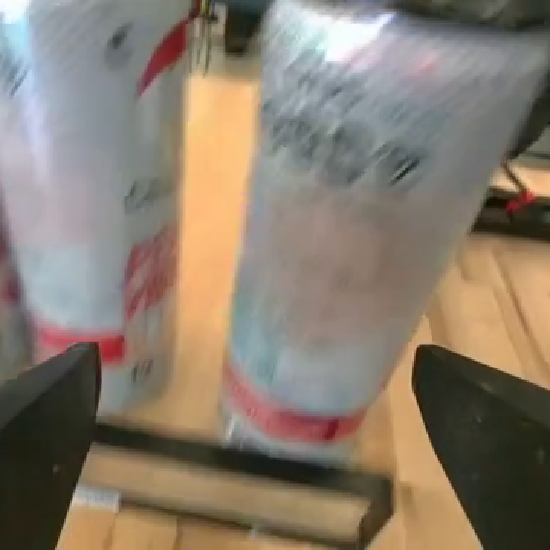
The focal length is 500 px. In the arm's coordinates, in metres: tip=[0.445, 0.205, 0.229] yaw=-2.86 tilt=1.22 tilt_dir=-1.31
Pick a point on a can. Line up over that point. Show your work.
Can: pixel (381, 229)
Spot straight below the gripper: below the image
Offset right in the image ≈ 0.027 m
Offset up in the image ≈ 0.022 m
Image right, in the arm's axes = (cos(yaw), sin(yaw)) = (cos(-2.86), sin(-2.86)) = (-0.961, -0.278)
Image up, in the arm's axes = (-sin(yaw), cos(yaw)) = (0.278, -0.961)
Move = offset right × image right + offset up × image up = 0.027 × (-0.961, -0.278) + 0.022 × (0.278, -0.961) = (-0.020, -0.029) m
Goal = tip + move = (0.445, 0.205) + (-0.020, -0.029) = (0.425, 0.176) m
Length of the move = √((-0.020)² + (-0.029)²) = 0.035 m
Already lined up (within 0.02 m)? 0.035 ≥ 0.02, so no
